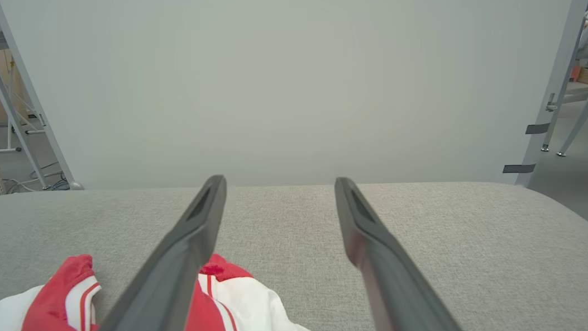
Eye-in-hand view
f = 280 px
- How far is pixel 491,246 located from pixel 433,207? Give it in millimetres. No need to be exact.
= 83
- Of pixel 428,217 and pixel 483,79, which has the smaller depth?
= pixel 428,217
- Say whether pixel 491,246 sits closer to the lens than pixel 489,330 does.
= nope
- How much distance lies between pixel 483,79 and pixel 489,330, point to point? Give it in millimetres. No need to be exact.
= 493
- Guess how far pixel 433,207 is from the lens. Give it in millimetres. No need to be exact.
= 386
